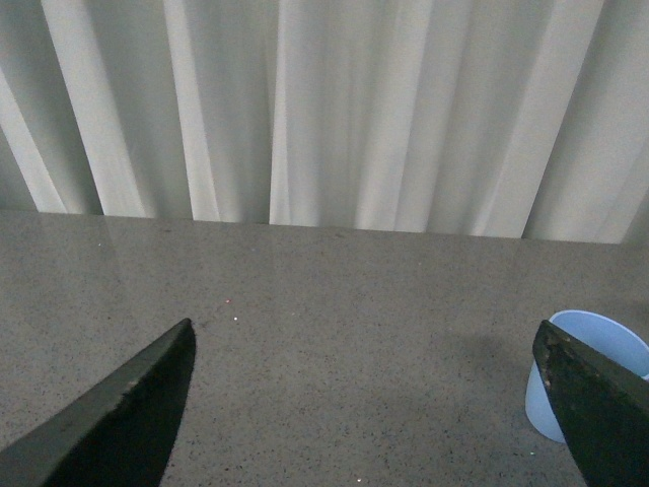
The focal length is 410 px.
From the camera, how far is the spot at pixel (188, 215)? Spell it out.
seventy-two centimetres

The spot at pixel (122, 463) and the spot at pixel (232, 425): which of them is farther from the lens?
the spot at pixel (232, 425)

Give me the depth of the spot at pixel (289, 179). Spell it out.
sixty-three centimetres

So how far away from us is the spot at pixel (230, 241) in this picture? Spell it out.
sixty-four centimetres

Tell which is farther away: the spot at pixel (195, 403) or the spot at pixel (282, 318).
the spot at pixel (282, 318)

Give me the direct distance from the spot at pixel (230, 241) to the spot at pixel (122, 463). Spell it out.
fifty-eight centimetres

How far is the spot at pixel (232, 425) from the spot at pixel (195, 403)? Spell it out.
five centimetres

